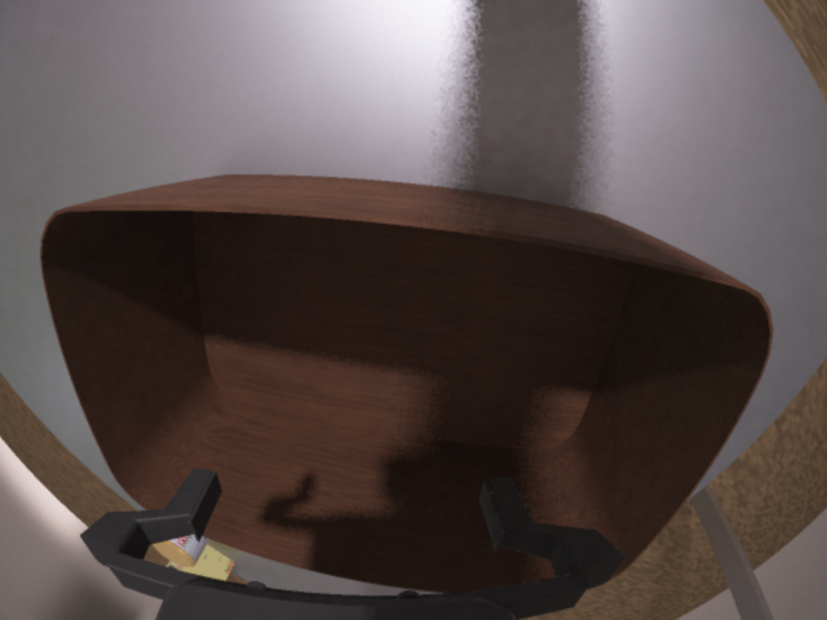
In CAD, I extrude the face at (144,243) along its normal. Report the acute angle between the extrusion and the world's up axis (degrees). 90
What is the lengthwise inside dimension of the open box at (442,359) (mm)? 373
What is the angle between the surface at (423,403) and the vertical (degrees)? 90
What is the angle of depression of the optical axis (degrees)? 67
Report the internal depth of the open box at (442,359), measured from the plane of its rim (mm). 158
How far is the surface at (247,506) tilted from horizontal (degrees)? 90
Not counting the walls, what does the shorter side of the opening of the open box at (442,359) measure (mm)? 227
